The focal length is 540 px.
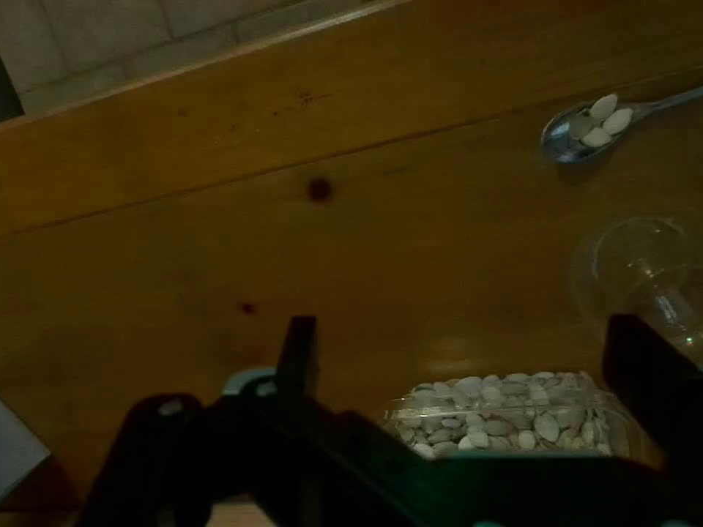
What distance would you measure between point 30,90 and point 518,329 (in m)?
1.543

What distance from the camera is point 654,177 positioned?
32.9 cm

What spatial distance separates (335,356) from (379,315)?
5.6 centimetres

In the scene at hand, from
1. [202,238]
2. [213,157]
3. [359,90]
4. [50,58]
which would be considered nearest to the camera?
[359,90]

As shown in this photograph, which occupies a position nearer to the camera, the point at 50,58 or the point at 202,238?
the point at 202,238

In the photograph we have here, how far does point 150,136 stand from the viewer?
0.402 metres

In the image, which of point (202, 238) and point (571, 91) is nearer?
point (571, 91)

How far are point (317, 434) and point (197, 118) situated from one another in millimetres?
340

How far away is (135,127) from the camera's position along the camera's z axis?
40.2cm

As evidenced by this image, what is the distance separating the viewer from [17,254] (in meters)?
0.475

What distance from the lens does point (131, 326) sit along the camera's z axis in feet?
1.564

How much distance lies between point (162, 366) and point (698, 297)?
1.404 feet

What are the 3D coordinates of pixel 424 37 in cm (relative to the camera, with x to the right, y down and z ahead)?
(4.5, -13.9, 33.1)

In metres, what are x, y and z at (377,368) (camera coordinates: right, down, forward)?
(0.021, 0.085, 0.433)

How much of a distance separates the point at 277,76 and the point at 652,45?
0.228 metres

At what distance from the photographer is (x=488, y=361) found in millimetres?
406

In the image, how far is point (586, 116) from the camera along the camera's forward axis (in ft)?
1.060

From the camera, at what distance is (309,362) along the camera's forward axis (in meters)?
0.133

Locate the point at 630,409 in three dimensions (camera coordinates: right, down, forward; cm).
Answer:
(7.6, 4.0, 14.5)

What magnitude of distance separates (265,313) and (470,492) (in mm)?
372

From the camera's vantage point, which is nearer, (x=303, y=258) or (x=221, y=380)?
(x=303, y=258)

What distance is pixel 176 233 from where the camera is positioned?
1.407 feet

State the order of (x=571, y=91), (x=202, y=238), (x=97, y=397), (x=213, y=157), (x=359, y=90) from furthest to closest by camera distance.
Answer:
(x=97, y=397)
(x=202, y=238)
(x=213, y=157)
(x=359, y=90)
(x=571, y=91)
